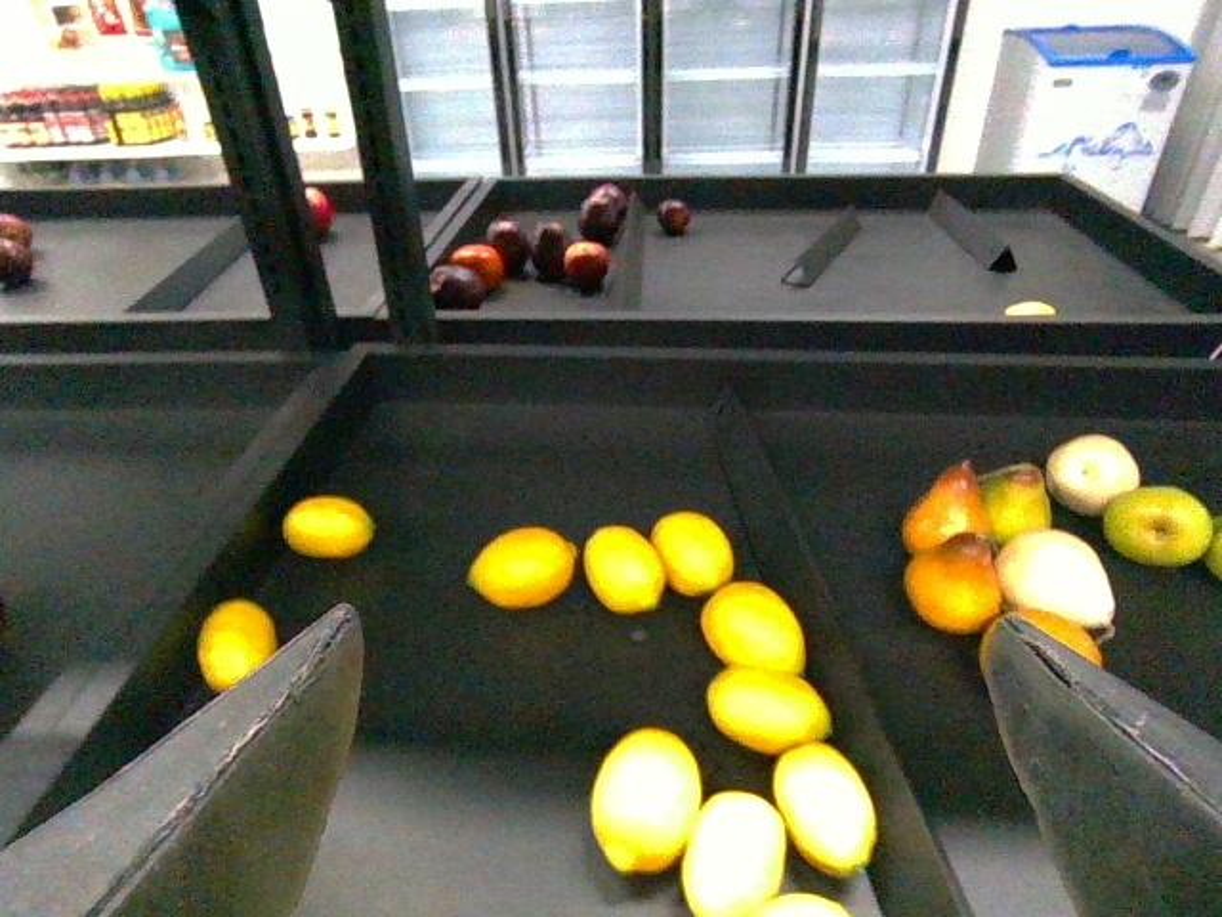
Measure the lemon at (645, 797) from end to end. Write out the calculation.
Actual span ≈ 8.5 cm
Endpoints: (624, 871), (665, 732)
Span in the image = √((665 - 624)² + (871 - 732)²) = 145 px
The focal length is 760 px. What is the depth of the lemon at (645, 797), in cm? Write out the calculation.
Depth = focal length × actual span / span in the image = 760 × 8.5 / 145 = 44.6 cm
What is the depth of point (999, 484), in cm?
68.9
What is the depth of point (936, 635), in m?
0.61
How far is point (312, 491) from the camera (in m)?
0.78
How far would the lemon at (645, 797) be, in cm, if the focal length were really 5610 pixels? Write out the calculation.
Depth = focal length × actual span / span in the image = 5610 × 8.5 / 145 = 328.9 cm
